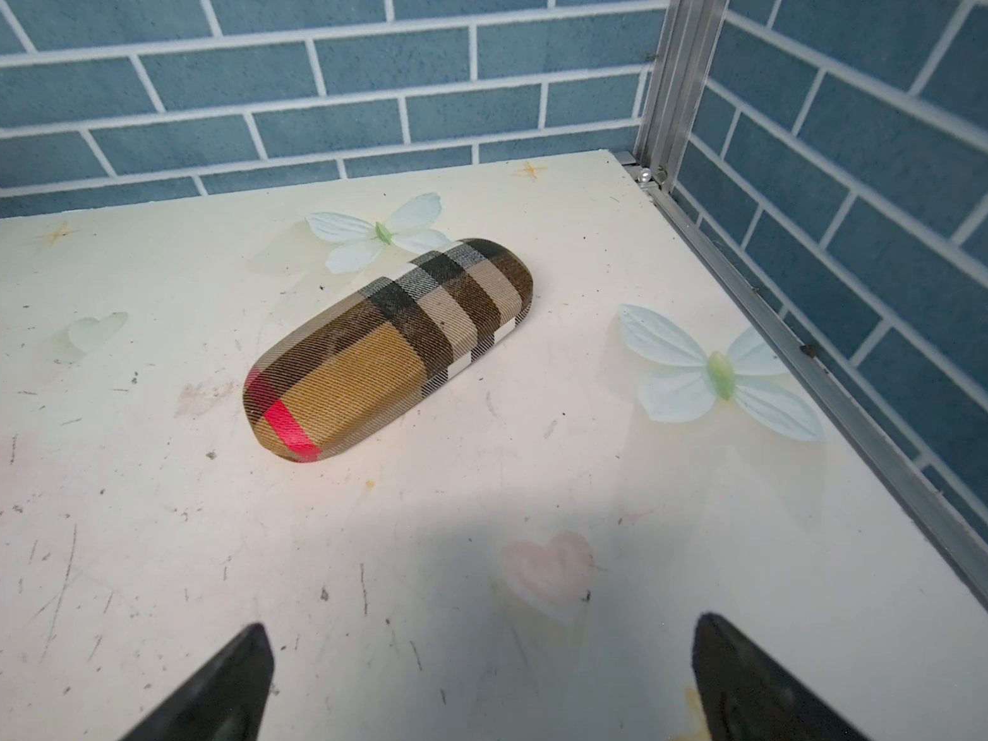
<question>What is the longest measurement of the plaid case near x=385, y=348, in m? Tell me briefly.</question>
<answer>From one end to the other, the plaid case near x=385, y=348 is roughly 0.158m.</answer>
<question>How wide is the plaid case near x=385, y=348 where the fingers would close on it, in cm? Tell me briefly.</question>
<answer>Edge to edge, the plaid case near x=385, y=348 spans 6.1cm.</answer>
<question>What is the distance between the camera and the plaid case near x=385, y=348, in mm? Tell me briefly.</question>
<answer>In camera coordinates, the plaid case near x=385, y=348 has a depth of 199mm.</answer>
